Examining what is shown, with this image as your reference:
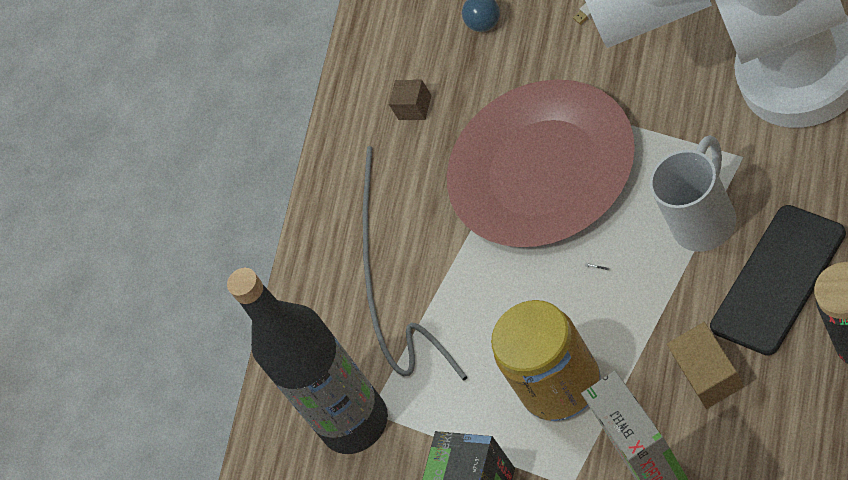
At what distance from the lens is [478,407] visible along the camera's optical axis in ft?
8.55

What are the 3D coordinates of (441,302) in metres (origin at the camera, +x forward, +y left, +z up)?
(2.687, -0.019, -0.066)

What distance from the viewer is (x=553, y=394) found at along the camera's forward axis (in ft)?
8.25

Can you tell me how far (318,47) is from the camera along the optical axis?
410.6 cm

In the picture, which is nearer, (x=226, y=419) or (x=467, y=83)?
(x=467, y=83)

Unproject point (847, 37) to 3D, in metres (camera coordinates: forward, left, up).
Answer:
(2.642, -0.440, 0.210)

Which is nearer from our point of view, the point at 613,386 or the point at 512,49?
the point at 613,386

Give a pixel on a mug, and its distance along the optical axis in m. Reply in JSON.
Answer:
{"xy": [694, 197], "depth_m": 2.642}

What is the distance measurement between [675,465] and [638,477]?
3.8 cm

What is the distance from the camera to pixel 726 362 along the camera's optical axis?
8.196 ft

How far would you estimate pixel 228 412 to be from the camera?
3805 mm

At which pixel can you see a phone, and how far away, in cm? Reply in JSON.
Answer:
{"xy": [777, 279], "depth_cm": 255.5}

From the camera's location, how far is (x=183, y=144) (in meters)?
4.10

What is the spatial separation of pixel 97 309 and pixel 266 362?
5.078ft

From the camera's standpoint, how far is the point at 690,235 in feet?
8.48

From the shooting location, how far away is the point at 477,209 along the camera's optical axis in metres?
2.72

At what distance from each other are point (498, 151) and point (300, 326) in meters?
0.40

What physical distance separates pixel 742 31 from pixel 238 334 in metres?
1.52

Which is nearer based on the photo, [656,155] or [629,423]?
[629,423]
